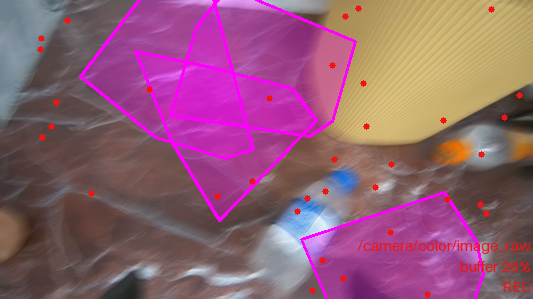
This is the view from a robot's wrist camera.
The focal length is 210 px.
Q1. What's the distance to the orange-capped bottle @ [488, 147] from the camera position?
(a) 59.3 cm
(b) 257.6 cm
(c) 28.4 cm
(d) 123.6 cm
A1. c

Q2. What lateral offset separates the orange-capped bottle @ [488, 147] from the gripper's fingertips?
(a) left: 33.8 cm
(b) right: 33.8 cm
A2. b

